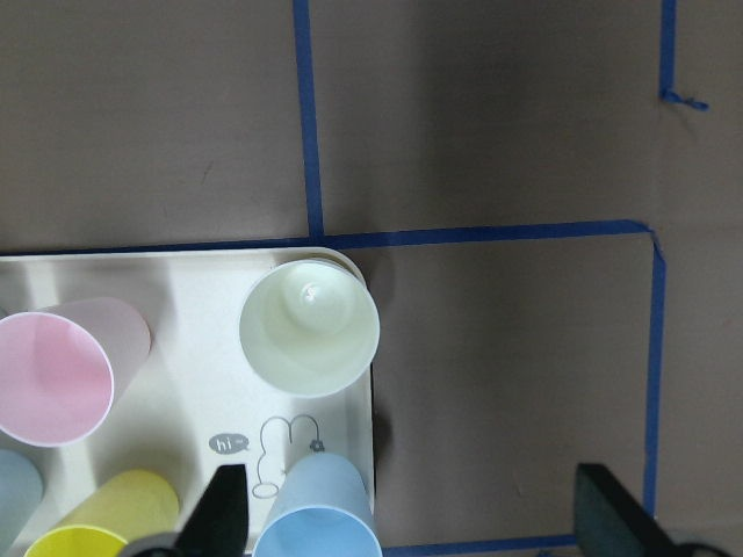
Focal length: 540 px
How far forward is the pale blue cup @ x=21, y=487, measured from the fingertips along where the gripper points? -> 187 mm along the approach axis.
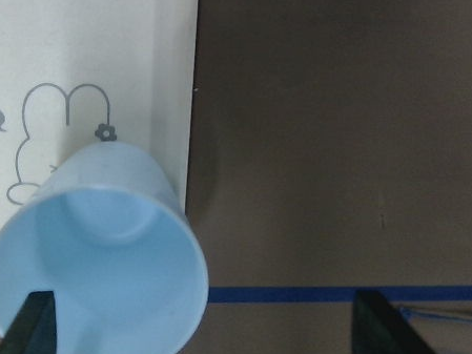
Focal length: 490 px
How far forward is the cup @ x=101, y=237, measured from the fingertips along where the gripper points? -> 90 mm along the approach axis.
